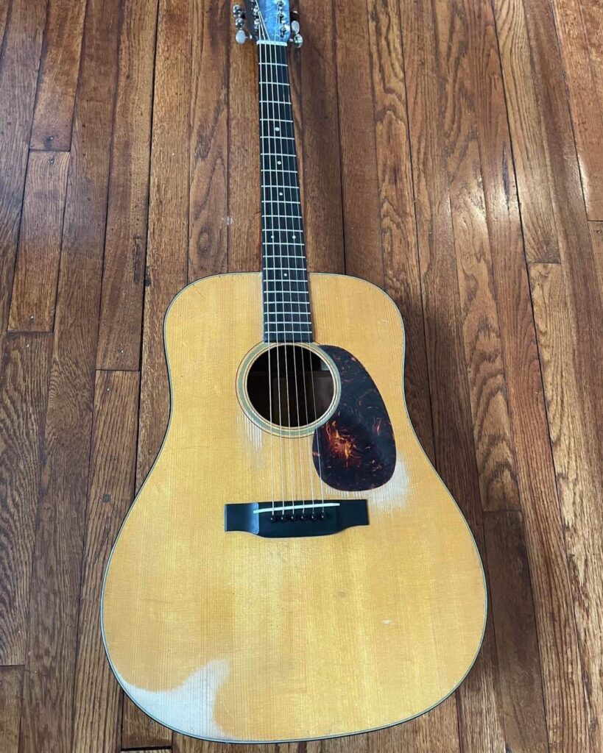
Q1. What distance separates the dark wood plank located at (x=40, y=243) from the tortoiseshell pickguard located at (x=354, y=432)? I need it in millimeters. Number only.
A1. 555

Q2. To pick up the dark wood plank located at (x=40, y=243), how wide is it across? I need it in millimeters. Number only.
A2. 59

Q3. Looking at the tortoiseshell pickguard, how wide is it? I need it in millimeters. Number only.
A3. 91

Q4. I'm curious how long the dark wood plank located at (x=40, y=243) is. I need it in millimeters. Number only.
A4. 255

